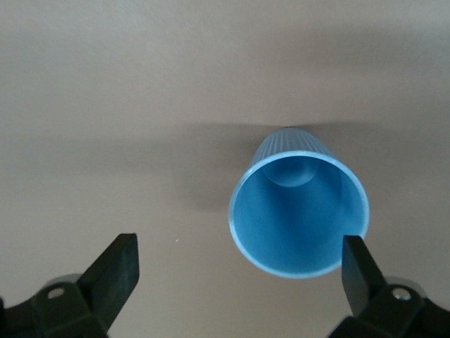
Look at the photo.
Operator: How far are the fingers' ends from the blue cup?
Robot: The gap between the jaw tips and the blue cup is about 13.0 cm.
